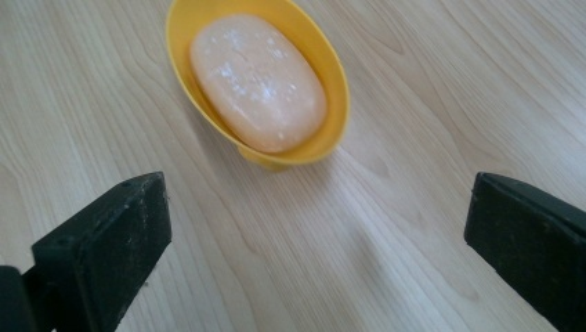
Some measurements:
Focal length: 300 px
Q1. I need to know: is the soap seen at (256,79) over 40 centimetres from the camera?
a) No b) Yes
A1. a) No

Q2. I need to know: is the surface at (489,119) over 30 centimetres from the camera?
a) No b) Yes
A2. a) No

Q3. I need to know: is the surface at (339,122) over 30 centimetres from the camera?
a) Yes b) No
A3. b) No

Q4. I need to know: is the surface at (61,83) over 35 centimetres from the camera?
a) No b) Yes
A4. a) No

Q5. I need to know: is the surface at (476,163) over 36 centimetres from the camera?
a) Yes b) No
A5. b) No

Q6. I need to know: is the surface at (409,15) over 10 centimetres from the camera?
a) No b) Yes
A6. b) Yes

